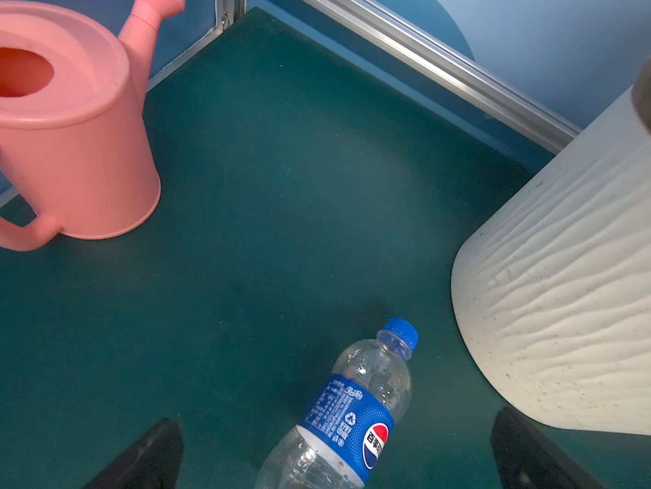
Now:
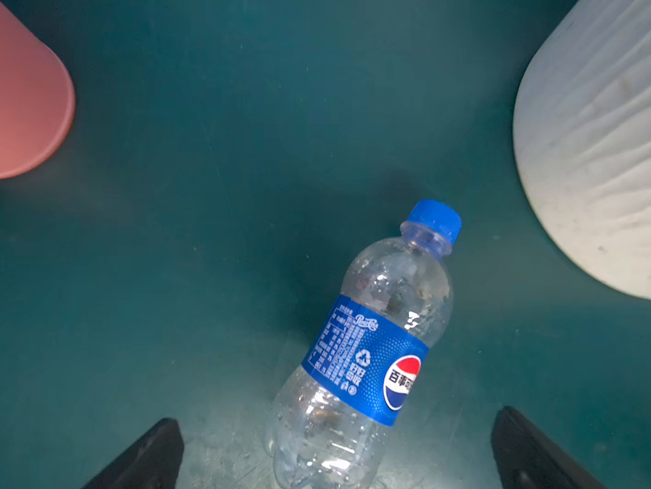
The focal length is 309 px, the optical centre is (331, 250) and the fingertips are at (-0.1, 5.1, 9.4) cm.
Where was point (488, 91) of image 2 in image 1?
[434, 257]
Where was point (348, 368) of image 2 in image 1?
[339, 425]
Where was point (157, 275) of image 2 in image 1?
[185, 337]
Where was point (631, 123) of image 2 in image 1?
[513, 294]
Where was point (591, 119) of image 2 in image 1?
[494, 288]
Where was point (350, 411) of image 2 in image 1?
[336, 459]
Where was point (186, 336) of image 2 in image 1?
[196, 394]
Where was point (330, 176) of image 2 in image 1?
[329, 289]
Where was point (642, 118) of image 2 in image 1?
[517, 293]
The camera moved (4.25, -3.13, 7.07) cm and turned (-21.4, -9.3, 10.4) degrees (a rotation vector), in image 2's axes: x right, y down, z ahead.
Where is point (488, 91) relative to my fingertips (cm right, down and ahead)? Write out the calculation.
Match in image 1: (434, 257)
Lens distortion: small, but non-square pixels can throw off triangulation
Depth by eye ≈ 23.4 cm
Right of the camera ≈ 11.9 cm
Down from the camera ≈ -11.3 cm
From the fingertips = (right, down, depth) - fingertips = (11.9, -11.3, 23.4) - (-0.1, 5.1, 9.4) = (12.0, -16.4, 14.0) cm
Between the fingers? no
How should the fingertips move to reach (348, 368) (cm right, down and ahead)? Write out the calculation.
Match in image 1: (339, 425)
Lens distortion: small
With the camera's turn undone = (339, 425) rotated by (21.4, 9.3, -10.4) degrees = (405, 289)
Parallax in y = 289 - 368 = -79 px
Pixels from centre = 289 - 250 = 39 px
Depth = (focal length * move down - pixels from centre * move ahead) / parallax = (309 * (-3.13) - 39 * 7.07) / (-79) = (-967.17 - 275.73) / (-79) = -1242.9 / (-79) = 15.7 cm
Right of the camera ≈ 0.9 cm
Down from the camera ≈ 5.5 cm
From the fingertips = (right, down, depth) - fingertips = (0.9, 5.5, 15.7) - (-0.1, 5.1, 9.4) = (1.0, 0.4, 6.3) cm
Between the fingers? no
